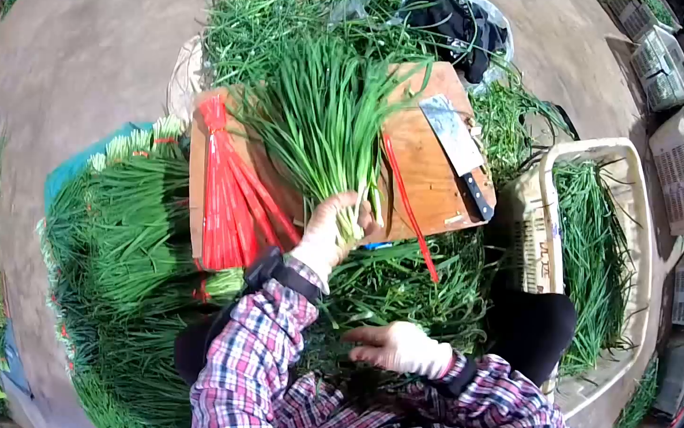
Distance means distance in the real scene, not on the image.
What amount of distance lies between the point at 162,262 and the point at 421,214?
59.5cm

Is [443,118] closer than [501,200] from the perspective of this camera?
Yes

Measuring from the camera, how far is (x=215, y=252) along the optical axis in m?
0.489

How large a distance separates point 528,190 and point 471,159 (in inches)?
6.90

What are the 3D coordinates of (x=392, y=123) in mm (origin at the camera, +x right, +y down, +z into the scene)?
(99, -172, 535)

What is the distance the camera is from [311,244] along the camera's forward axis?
0.397m

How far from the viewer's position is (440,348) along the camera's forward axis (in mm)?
356

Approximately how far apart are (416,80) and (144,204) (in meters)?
0.727

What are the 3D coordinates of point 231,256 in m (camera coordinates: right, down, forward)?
(-0.193, 0.078, 0.483)

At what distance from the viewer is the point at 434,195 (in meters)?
0.524

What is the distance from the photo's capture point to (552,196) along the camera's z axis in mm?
450

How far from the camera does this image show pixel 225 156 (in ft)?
1.662

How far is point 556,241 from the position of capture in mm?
442

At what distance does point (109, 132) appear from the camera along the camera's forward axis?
2.612 ft

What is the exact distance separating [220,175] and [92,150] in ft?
2.600

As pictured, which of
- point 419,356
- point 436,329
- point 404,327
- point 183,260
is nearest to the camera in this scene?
point 419,356

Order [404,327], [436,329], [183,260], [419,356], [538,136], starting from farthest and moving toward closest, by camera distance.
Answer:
1. [538,136]
2. [183,260]
3. [436,329]
4. [404,327]
5. [419,356]

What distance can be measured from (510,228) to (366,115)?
1.565 ft

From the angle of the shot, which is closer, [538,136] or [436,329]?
[436,329]

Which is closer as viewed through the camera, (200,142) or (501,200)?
(200,142)

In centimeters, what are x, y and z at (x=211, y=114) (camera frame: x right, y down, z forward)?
(-25.8, -19.4, 50.9)

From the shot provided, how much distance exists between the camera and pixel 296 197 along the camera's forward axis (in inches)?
20.77

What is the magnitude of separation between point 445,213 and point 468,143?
0.150 metres
